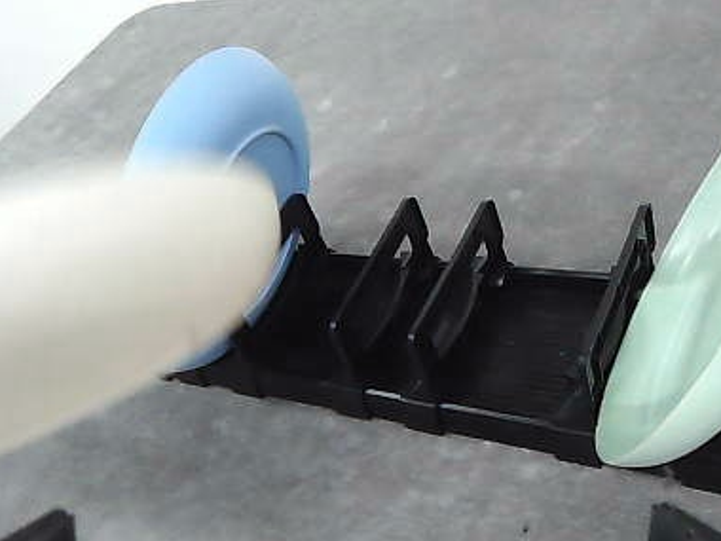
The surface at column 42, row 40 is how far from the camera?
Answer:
1244 mm
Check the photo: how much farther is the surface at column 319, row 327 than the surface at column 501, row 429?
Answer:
108 mm
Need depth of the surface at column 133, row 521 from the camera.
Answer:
506 mm
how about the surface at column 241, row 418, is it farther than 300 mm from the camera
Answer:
yep
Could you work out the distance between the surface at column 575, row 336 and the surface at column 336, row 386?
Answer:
138 mm
